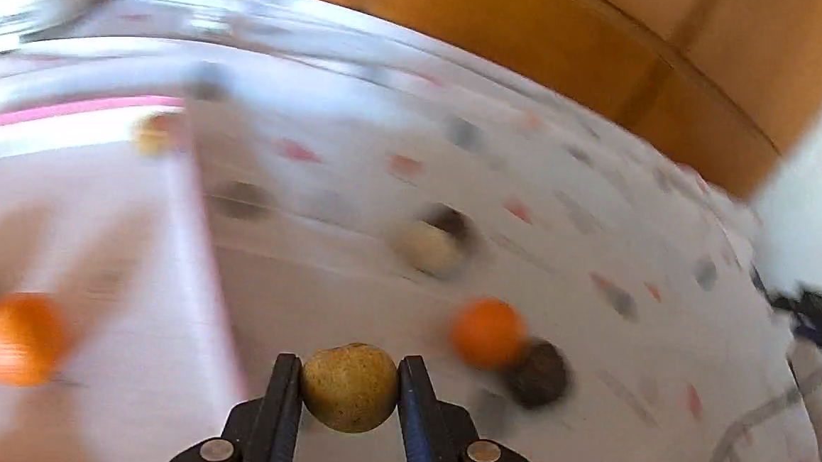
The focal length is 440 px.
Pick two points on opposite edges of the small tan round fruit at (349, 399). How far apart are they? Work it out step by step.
Actual size ~ 2.4 cm
Endpoints: (349, 344), (349, 433)
Size in pixels = 433 - 344 = 89 px
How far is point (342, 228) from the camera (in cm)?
26.4
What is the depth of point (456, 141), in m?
0.362
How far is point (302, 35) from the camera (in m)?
0.395
